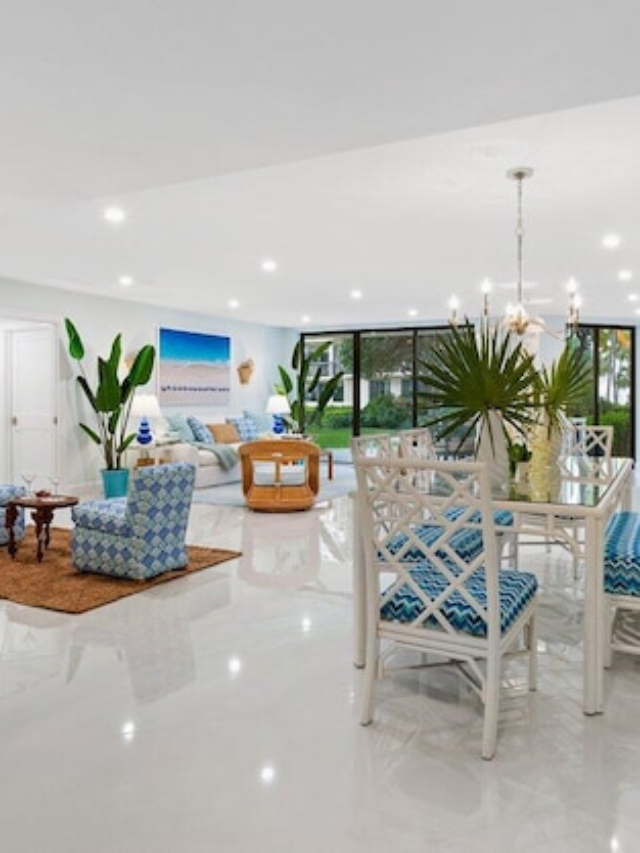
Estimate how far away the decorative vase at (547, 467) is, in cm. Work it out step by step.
Opposite edges: (546, 422), (542, 501)
Physical span ≈ 39.0 cm
Span in the image = √((546 − 542)² + (501 − 422)²) = 79 px
Focal length ≈ 640 px
Depth = focal length × physical span / span in the image = 640 × 39.0 / 79 = 315.9 cm
